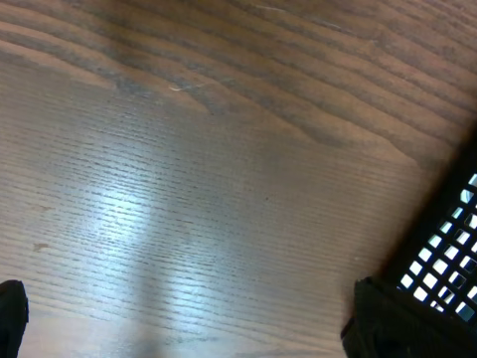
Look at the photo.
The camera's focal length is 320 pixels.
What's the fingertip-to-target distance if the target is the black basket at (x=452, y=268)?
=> About 8.0 inches.
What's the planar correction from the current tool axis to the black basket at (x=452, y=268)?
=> 6.5 inches right and 2.9 inches down.
